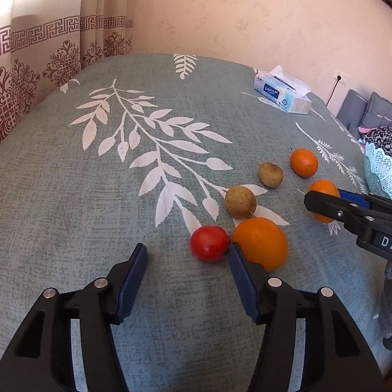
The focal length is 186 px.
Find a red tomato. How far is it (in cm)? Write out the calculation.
Position in the image: (209, 243)
Edge pixels: (203, 261), (214, 225)
Apparent span = sqrt((214 - 203)**2 + (261 - 225)**2) = 38 px
Physical span ~ 2.6 cm
Depth = focal length * physical span / apparent span = 186 * 2.6 / 38 = 12.7 cm
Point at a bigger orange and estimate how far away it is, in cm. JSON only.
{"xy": [261, 243], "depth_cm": 11.5}
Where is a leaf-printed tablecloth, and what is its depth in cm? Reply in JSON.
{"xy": [99, 211], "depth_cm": 13.9}
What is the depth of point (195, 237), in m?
0.126
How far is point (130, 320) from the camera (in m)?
0.095
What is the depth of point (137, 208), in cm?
14.8
